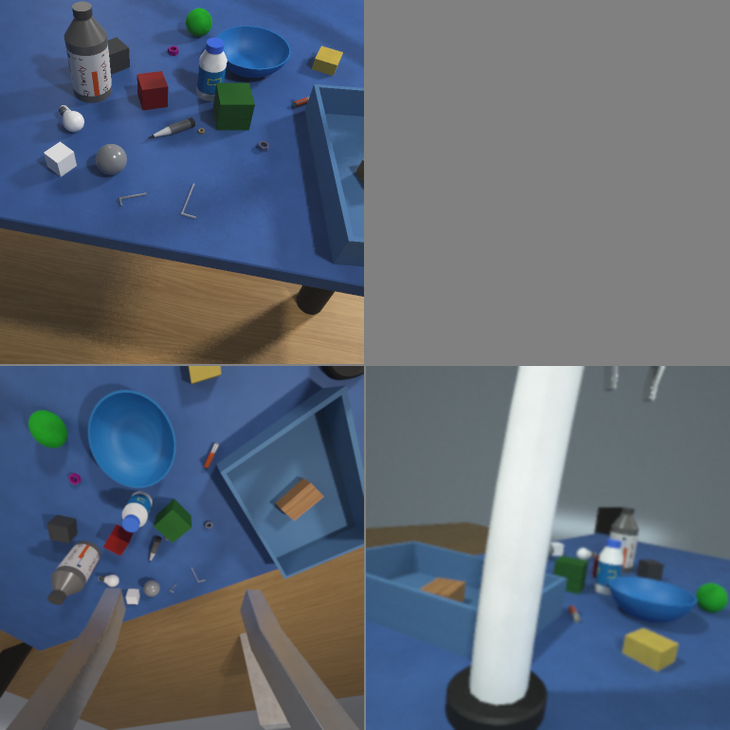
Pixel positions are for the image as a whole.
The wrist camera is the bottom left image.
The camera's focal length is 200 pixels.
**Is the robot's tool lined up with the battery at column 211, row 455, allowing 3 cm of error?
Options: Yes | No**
No

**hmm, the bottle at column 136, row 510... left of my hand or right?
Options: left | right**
left

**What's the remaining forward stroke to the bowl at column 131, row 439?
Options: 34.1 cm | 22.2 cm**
34.1 cm

